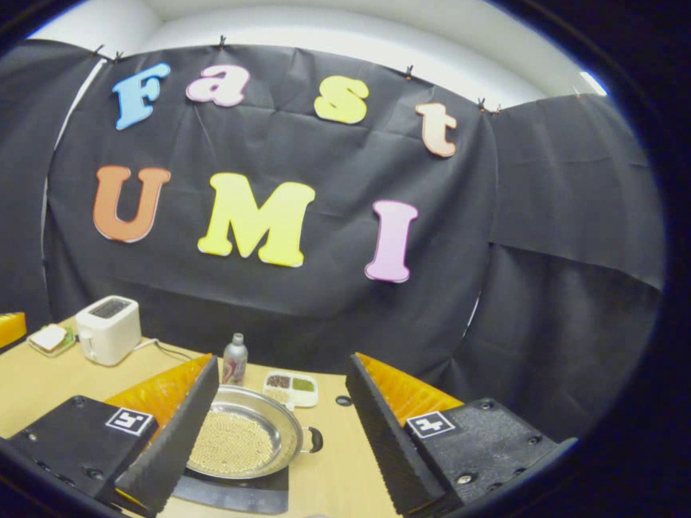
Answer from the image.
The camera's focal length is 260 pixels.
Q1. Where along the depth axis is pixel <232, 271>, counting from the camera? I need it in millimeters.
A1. 790mm

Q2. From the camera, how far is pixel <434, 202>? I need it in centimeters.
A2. 91.5cm

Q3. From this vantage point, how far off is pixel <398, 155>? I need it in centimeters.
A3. 88.6cm

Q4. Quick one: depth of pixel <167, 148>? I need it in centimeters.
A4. 66.5cm

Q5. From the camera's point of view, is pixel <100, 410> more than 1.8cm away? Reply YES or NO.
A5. YES

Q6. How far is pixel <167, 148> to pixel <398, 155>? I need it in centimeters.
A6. 84.1cm

